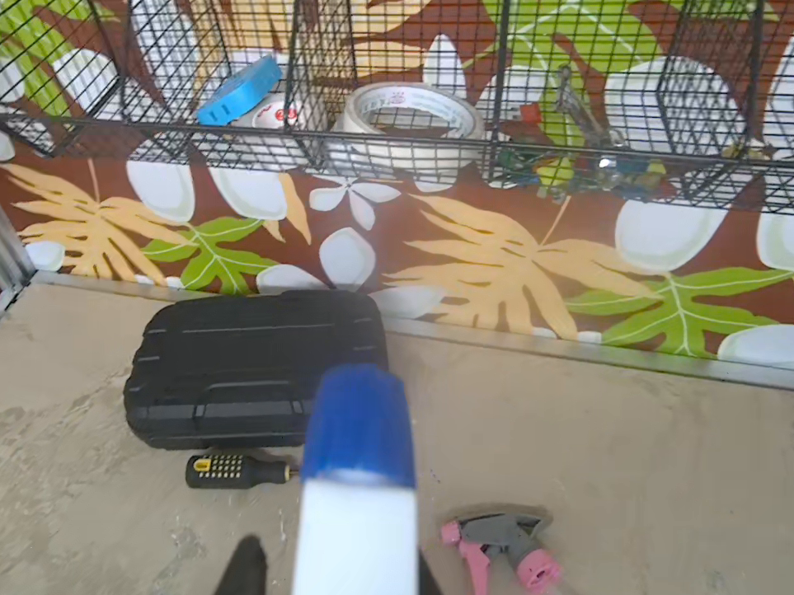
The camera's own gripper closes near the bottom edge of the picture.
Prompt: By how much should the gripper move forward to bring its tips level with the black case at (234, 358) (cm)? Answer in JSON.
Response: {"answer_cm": 37.0}

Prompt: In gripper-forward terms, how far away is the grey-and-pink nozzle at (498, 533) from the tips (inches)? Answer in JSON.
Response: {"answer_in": 9.6}

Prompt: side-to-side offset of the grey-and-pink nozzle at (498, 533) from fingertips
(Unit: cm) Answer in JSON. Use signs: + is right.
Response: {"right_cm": 14.0}

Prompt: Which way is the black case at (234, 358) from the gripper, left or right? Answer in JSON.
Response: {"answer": "left"}

